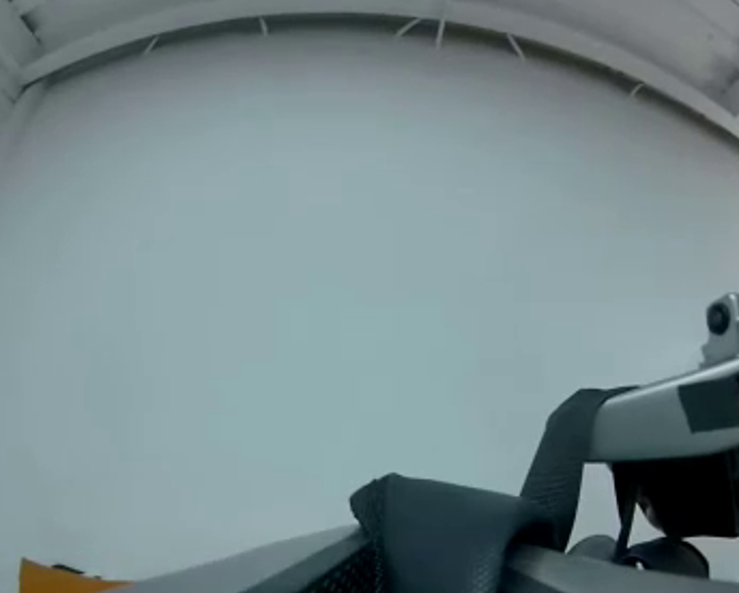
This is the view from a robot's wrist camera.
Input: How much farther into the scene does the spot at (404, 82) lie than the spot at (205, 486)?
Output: 528 mm
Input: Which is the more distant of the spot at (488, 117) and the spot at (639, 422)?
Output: The spot at (488, 117)
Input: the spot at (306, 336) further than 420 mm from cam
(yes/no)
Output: Yes
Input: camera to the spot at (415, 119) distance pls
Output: 1167 mm
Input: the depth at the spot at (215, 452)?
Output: 753 mm
